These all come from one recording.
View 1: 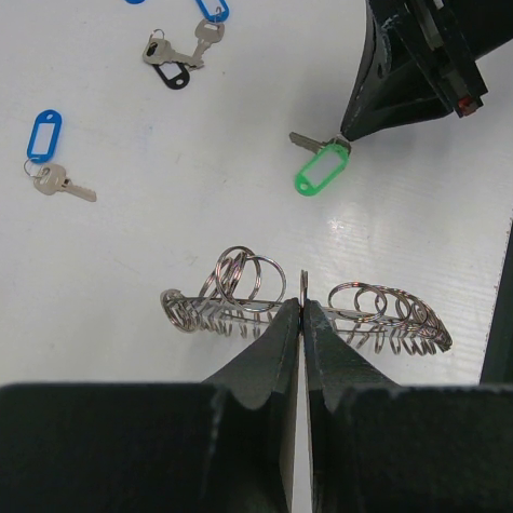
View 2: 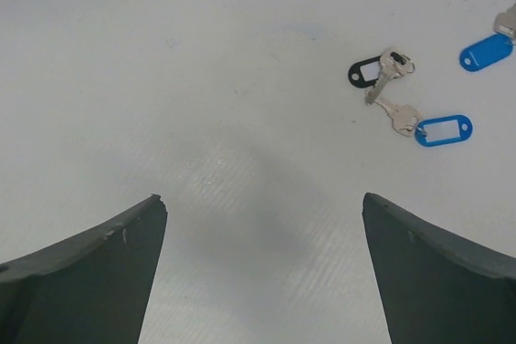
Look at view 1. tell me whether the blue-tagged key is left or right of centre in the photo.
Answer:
left
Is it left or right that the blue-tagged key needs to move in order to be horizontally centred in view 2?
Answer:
left
